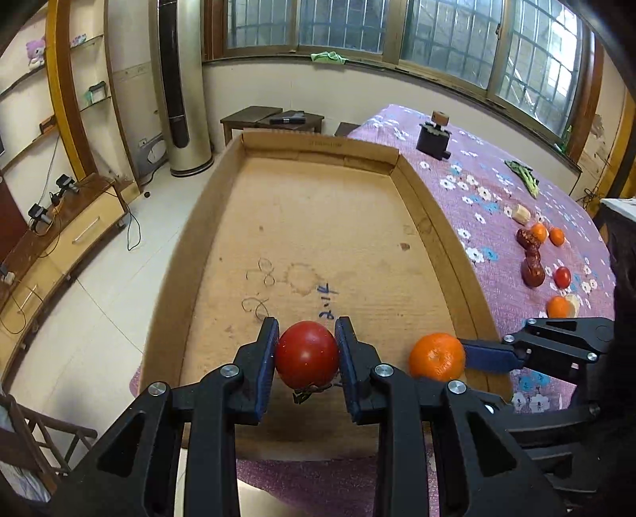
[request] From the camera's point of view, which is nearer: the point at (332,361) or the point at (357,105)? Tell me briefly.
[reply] That's the point at (332,361).
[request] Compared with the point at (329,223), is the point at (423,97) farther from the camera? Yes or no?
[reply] Yes.
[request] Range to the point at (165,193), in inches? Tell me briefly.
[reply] Its depth is about 60.3in.
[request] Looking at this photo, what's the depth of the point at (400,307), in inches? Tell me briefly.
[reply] 6.6in or so.
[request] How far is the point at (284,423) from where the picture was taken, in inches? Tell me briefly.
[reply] Approximately 4.6in.
